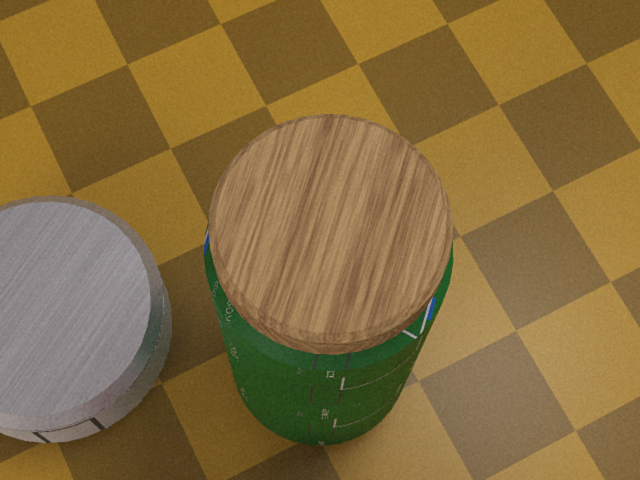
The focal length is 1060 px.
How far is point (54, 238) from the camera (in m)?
0.37
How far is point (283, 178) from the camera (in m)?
0.26
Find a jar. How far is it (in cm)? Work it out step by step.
Location: (327, 272)
Edges: (207, 280), (449, 280)
Span in pixels = 449 − 207 = 242 px
True span ≈ 6.2 cm
Depth = focal length × true span / span in pixels = 1060 × 6.2 / 242 = 27.2 cm
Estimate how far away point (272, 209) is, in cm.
25.7
